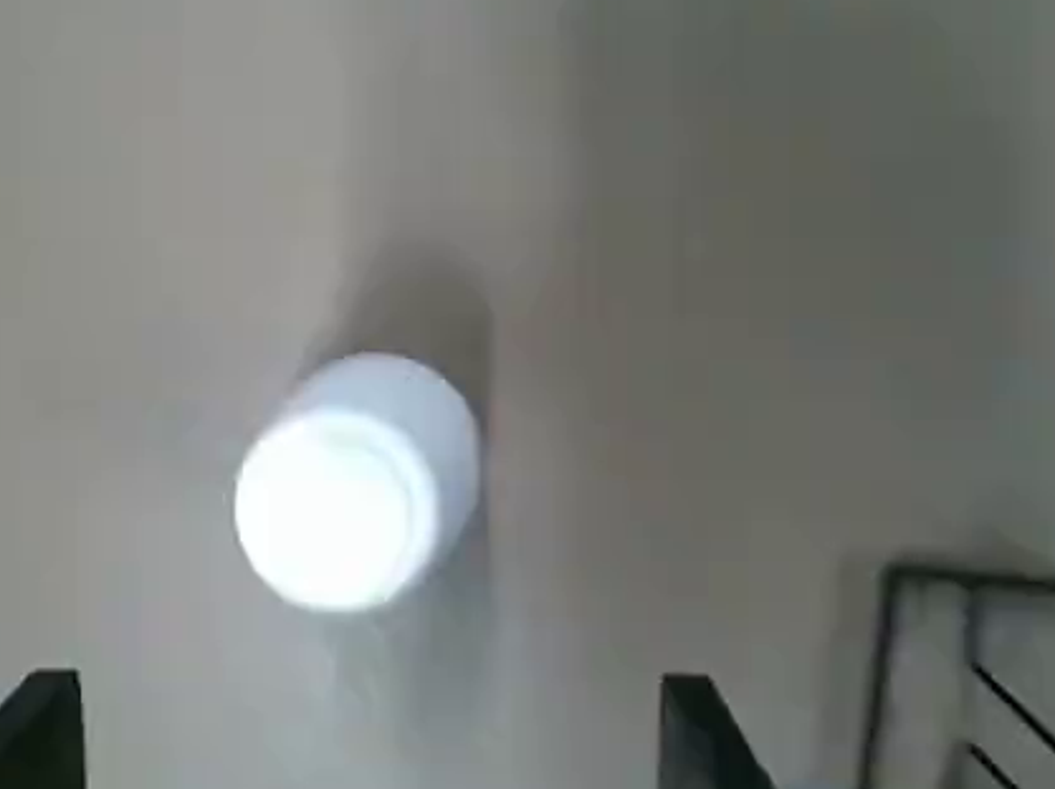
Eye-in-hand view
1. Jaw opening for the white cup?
Approximately 0.059 m.
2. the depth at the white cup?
Approximately 0.258 m.
